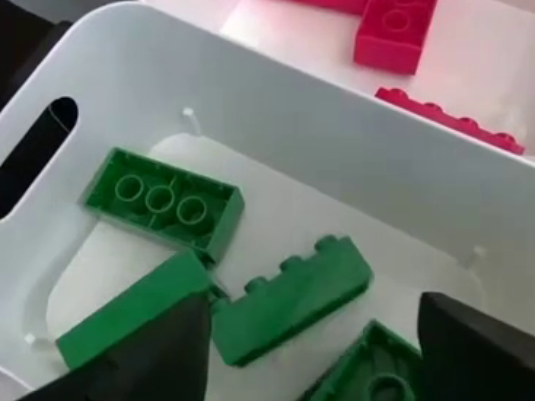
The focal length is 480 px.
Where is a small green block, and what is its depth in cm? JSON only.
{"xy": [180, 277], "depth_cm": 19.0}
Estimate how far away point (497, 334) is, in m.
0.08
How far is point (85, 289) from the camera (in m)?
0.22
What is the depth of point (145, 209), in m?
0.21
